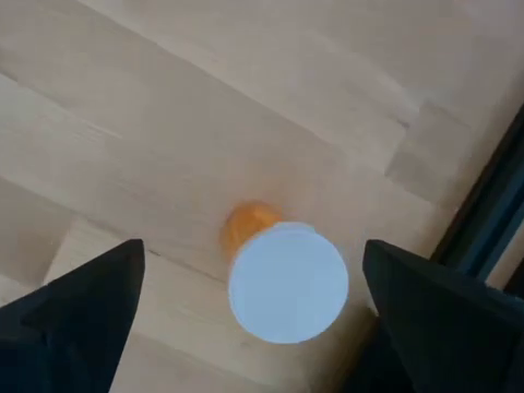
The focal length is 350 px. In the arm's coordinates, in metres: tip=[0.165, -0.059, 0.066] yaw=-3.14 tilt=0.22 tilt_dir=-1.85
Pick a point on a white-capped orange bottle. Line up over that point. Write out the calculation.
White-capped orange bottle: at (285, 277)
Where the gripper would land: (252, 236)
Gap right in the image ≈ 0.013 m
Gap up in the image ≈ -0.016 m
Image right, in the arm's axes = (cos(yaw), sin(yaw)) = (cos(-3.14), sin(-3.14)) = (-1.000, -0.002)
Image up, in the arm's axes = (-sin(yaw), cos(yaw)) = (0.002, -1.000)
Move = gap right × image right + gap up × image up = 0.013 × (-1.000, -0.002) + (-0.016) × (0.002, -1.000) = (-0.013, 0.016) m
New position = tip + move = (0.165, -0.059) + (-0.013, 0.016) = (0.152, -0.043) m
Length of the move = √((-0.013)² + 0.016²) = 0.021 m
Lined up before moving (within 0.02 m)? 0.021 ≥ 0.02, so no
